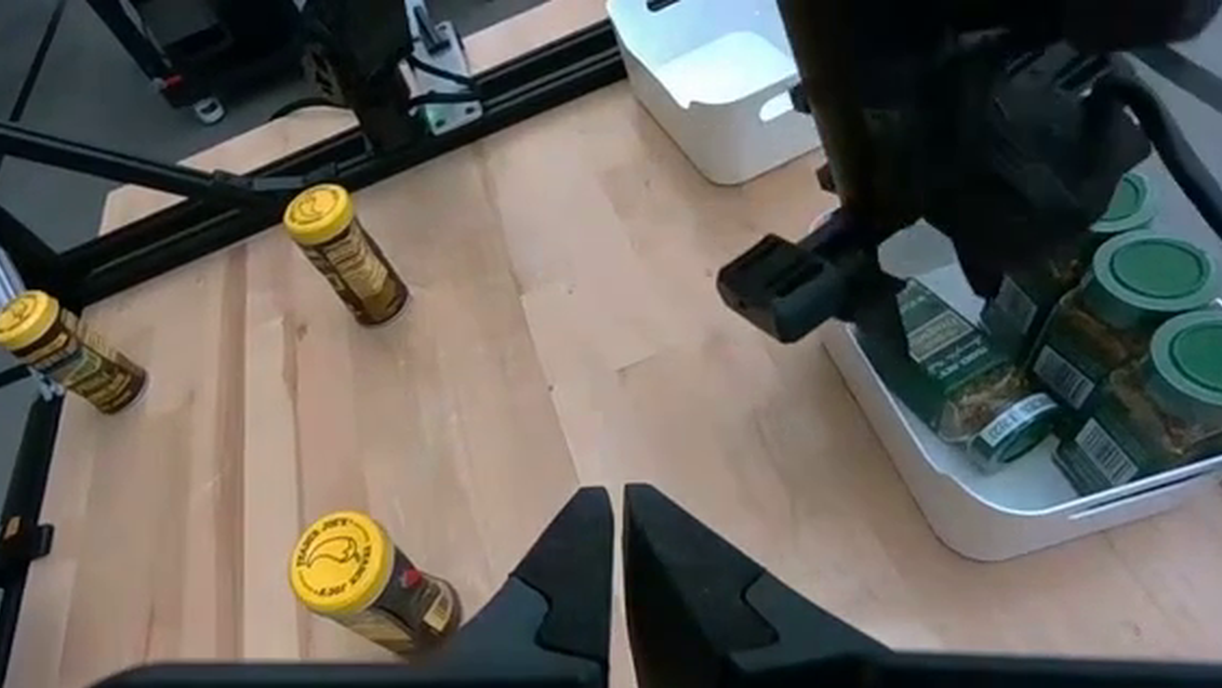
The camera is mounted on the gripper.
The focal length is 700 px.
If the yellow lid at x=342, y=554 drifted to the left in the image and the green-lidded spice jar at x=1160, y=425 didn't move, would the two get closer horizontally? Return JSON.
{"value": "no"}

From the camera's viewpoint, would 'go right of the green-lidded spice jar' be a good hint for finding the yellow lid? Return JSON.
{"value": "no"}

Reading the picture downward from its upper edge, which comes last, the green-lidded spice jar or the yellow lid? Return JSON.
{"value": "the yellow lid"}

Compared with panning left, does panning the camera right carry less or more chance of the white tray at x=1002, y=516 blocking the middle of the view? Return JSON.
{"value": "more"}

